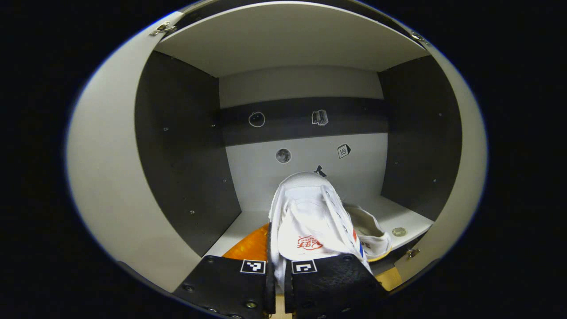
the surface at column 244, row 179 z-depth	303 millimeters
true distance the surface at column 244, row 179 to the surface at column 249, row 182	14 millimeters
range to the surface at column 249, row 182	306 millimeters
